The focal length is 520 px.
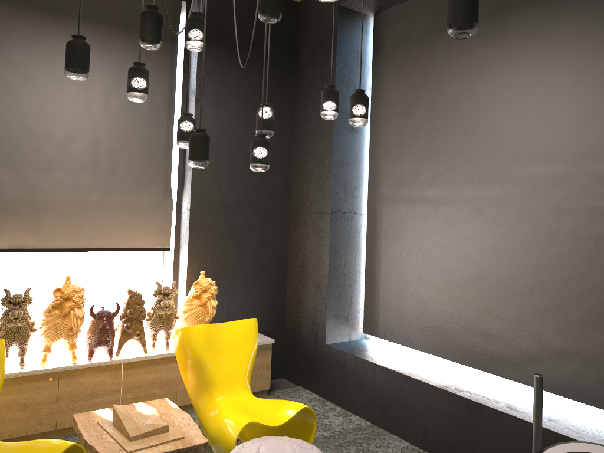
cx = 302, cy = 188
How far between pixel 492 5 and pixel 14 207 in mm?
4097

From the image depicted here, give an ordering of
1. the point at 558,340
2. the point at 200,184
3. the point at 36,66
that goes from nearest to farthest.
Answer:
the point at 558,340, the point at 36,66, the point at 200,184

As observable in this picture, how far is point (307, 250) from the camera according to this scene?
5.15 meters

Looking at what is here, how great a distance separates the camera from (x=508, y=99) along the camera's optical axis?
3892 millimetres

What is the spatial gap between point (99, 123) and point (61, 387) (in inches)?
85.1

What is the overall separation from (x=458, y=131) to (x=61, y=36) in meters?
3.41

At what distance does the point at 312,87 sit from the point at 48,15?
2425mm

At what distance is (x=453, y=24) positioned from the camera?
20.6m

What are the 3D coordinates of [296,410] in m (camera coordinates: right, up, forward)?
(-0.04, -1.45, 3.42)

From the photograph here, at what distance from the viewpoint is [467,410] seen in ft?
11.6

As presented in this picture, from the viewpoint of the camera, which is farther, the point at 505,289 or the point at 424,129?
the point at 424,129

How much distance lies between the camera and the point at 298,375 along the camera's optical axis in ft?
16.9

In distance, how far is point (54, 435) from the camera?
3800 mm

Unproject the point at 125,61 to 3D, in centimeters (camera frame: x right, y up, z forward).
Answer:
(-159, 115, 471)

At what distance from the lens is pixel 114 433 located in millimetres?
3187

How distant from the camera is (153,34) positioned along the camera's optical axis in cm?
283

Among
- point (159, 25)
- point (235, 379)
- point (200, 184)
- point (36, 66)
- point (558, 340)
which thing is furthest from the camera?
point (200, 184)

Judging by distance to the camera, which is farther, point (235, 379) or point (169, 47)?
point (169, 47)

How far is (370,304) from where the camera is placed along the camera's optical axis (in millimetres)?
4985

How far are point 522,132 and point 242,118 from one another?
2582mm

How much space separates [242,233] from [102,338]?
65.5 inches

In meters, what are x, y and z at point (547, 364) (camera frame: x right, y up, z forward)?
(1.66, -1.19, 3.53)

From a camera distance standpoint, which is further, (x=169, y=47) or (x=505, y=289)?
(x=169, y=47)
